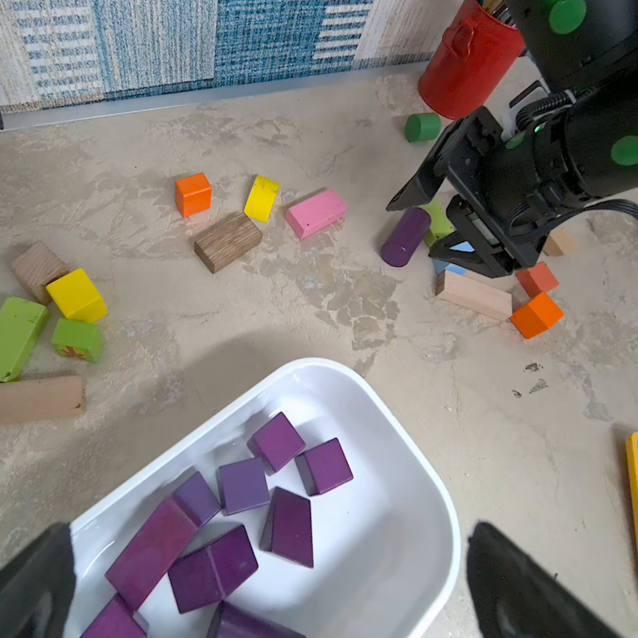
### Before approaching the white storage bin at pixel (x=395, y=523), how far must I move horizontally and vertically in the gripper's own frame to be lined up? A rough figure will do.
right: 9 centimetres / down: 19 centimetres

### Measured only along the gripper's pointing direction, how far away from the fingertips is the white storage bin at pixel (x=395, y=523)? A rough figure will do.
15 centimetres

